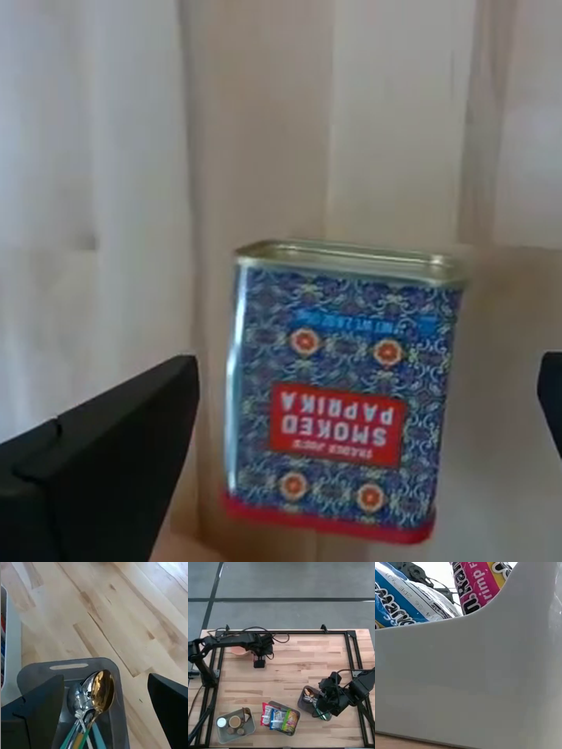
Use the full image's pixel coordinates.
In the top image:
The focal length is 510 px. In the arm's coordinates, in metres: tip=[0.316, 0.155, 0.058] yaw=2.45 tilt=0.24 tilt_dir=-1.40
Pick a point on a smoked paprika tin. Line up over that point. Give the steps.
Smoked paprika tin: at (342, 392)
Going straight down, the gripper lands at: (380, 340)
Error right in the picture ≈ -0.010 m
Error up in the picture ≈ -0.016 m
Picture right, in the arm's axes = (cos(yaw), sin(yaw)) = (cos(2.45), sin(2.45)) = (-0.770, 0.638)
Picture up, in the arm's axes = (-sin(yaw), cos(yaw)) = (-0.638, -0.770)
Move = error right × picture right + error up × picture up = -0.010 × (-0.770, 0.638) + (-0.016) × (-0.638, -0.770) = (0.018, 0.006) m
New position = tip + move = (0.316, 0.155) + (0.018, 0.006) = (0.334, 0.161) m
Distance to move = √(0.018² + 0.006²) = 0.019 m
Lined up before the move (within 0.02 m)? 0.019 < 0.02, so yes
